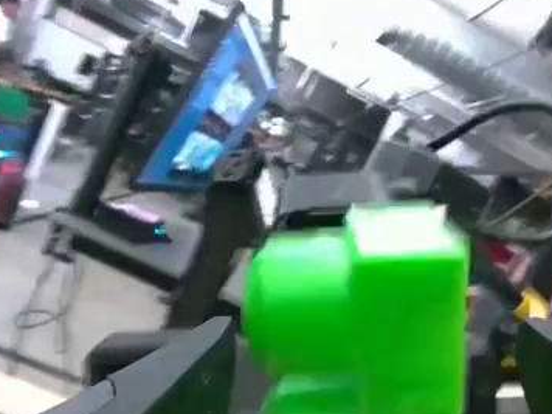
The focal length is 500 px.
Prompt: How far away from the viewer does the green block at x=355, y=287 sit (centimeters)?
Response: 8.8 cm.

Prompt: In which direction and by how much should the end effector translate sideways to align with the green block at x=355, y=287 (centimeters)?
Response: Left: 0.6 cm.

